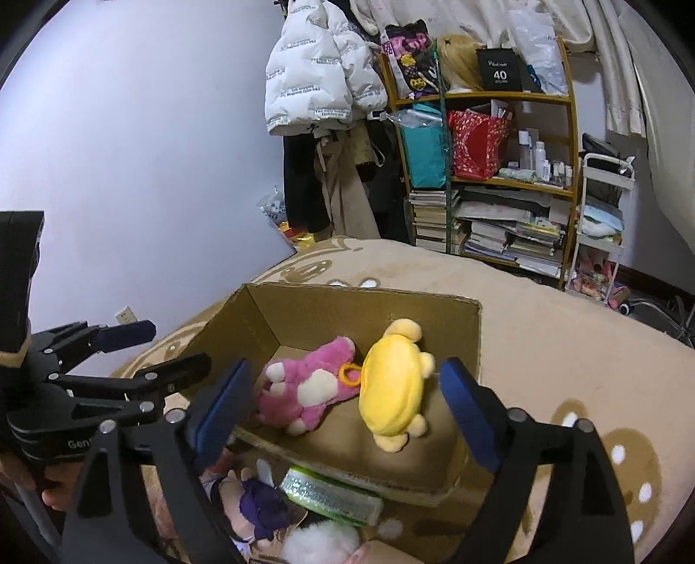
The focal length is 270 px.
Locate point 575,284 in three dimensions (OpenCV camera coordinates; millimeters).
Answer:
(873, -12, 747)

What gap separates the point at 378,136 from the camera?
3.500 ft

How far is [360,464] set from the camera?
0.674 ft

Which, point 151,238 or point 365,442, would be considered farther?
point 151,238

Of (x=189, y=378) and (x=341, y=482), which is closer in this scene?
(x=189, y=378)

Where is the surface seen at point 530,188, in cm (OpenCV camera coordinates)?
(62.8, -33.9, 71.4)

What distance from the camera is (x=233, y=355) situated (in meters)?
0.276

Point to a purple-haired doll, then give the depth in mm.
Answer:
(261, 503), 142 mm

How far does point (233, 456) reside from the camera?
0.228 metres

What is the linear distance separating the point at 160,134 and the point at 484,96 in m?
1.260

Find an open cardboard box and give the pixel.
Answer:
[471,339]

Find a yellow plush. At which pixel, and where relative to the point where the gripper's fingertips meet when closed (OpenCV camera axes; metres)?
[393, 390], offset (0.036, 0.044, 0.068)

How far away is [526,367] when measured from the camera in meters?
0.242

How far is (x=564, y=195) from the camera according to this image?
0.636 meters

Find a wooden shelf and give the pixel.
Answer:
[575,155]

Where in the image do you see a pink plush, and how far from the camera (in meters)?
[304,390], 0.239 meters

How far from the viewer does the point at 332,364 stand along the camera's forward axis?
0.257 m

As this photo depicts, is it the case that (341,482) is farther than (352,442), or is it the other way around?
(352,442)

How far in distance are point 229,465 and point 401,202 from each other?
3.814 ft

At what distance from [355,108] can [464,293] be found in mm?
814

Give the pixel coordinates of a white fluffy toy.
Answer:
(321, 544)

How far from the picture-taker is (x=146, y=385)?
0.097 m

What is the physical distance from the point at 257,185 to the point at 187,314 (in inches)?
28.02
